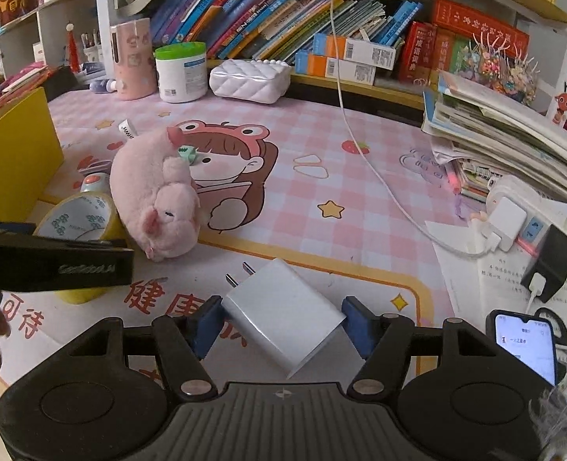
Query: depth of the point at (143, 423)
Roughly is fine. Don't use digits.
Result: Four centimetres.
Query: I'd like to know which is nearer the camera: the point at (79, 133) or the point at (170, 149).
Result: The point at (170, 149).
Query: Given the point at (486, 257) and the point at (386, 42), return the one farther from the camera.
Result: The point at (386, 42).
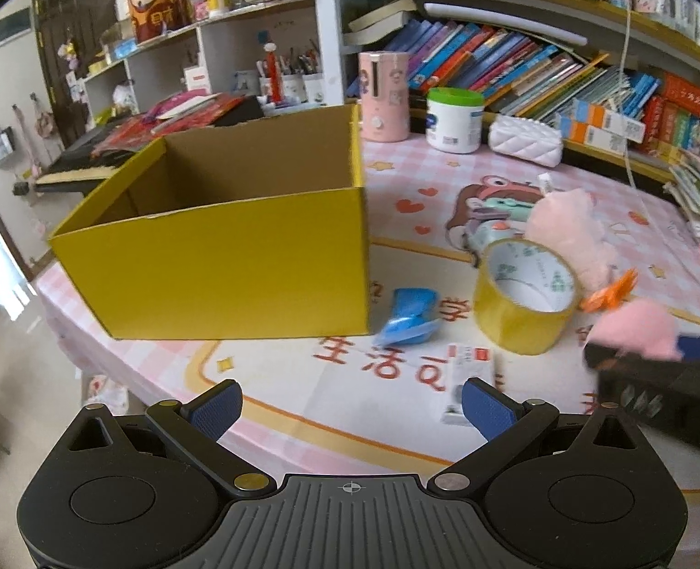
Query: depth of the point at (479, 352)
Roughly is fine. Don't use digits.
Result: Twenty-two centimetres.
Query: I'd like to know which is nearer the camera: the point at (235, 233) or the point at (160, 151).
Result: The point at (235, 233).
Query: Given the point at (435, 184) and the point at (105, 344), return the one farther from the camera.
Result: The point at (435, 184).
